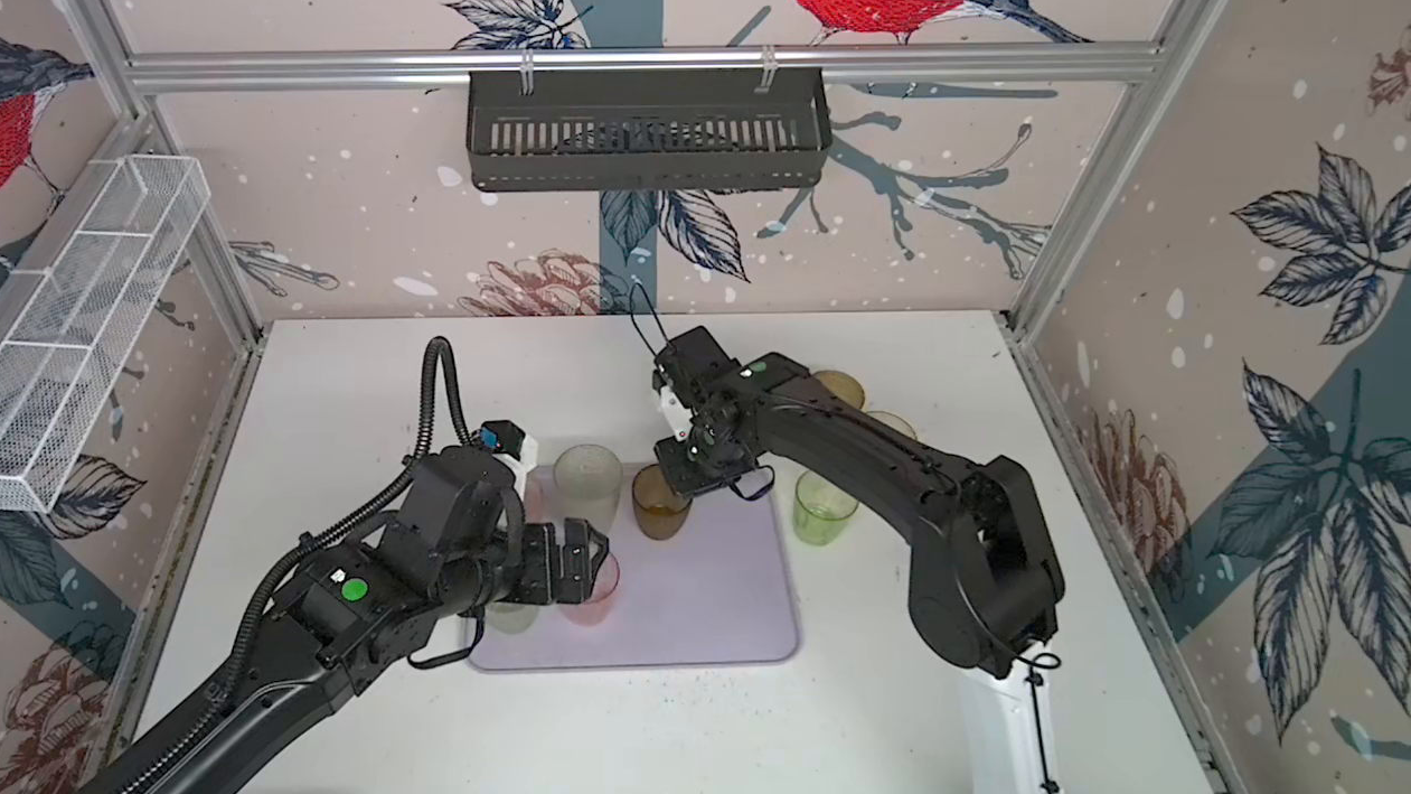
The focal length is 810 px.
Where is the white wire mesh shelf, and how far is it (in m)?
(10, 440), 0.710 m
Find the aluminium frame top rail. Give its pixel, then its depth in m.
(141, 58), 0.937 m
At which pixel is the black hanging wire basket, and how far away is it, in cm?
(524, 136), 94.7 cm
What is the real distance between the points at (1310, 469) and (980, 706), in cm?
43.7
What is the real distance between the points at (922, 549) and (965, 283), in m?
0.80
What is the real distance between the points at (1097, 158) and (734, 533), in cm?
66.8
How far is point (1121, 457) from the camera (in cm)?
104.6
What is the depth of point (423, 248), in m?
1.17
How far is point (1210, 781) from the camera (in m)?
0.82
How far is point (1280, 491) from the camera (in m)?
0.79
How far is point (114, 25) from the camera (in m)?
0.90
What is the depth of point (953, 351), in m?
1.19
